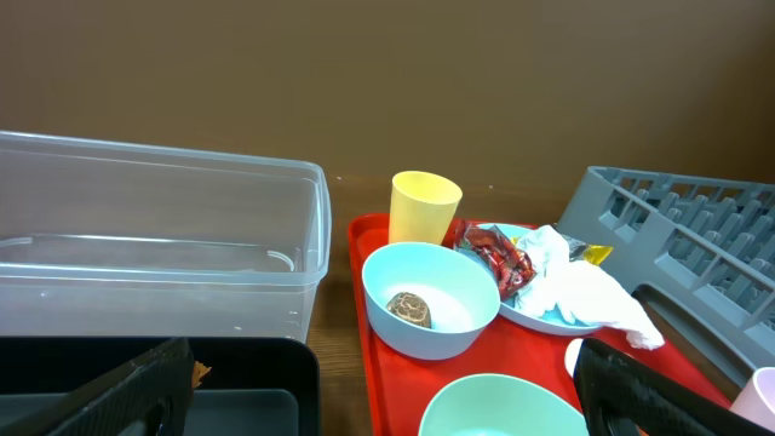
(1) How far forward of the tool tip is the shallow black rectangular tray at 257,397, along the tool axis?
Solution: 11.4 centimeters
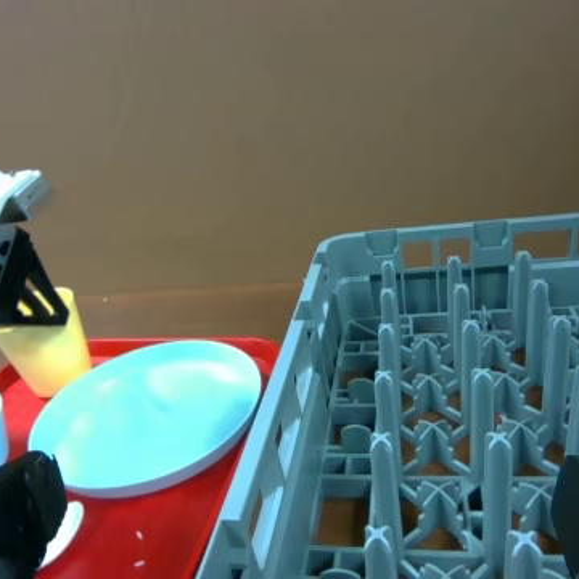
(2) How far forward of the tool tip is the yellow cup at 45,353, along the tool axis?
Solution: 31.9 centimeters
